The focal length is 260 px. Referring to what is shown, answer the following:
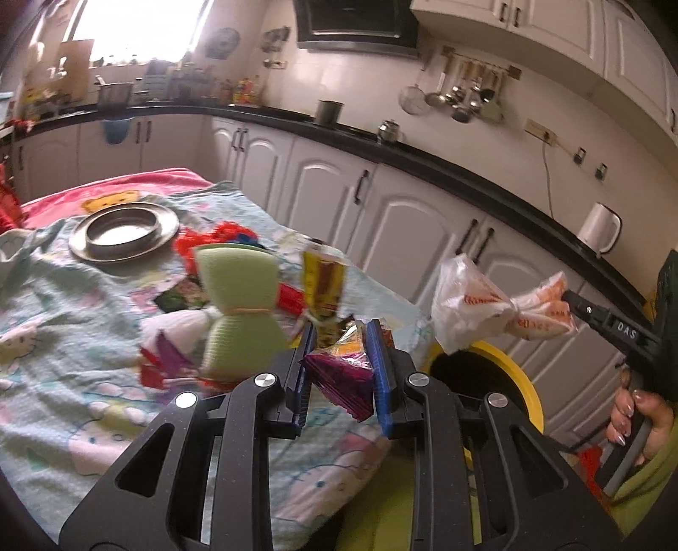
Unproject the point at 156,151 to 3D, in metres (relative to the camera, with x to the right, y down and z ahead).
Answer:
(-1.066, -0.693, 1.134)

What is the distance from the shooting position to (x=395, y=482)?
0.201 meters

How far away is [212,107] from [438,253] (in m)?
1.511

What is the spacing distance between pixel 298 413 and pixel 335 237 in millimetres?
959

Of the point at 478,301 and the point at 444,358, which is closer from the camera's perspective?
the point at 478,301

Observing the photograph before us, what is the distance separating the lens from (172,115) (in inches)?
43.13

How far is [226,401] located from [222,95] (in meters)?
2.285

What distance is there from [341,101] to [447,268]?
1.561 m

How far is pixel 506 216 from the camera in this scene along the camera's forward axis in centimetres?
62.5

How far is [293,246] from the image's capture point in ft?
1.427

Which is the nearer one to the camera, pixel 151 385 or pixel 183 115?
pixel 151 385

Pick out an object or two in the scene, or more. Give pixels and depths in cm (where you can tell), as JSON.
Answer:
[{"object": "pastel cartoon cloth", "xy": [64, 318]}, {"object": "yellow sachet", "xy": [324, 279], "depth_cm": 21.5}, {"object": "steel plate", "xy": [123, 231], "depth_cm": 31.8}, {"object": "band", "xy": [237, 310]}, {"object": "bag", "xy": [478, 305], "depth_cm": 18.7}, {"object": "white kettle", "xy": [599, 229]}]

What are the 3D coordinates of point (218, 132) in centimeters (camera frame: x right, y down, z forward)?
(-70.2, -80.2, 125.8)

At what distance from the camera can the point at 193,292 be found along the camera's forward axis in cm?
26.1

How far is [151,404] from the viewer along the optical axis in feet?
0.505

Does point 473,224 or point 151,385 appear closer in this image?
point 151,385

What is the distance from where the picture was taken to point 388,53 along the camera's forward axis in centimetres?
106.0

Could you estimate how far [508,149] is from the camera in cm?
96.3
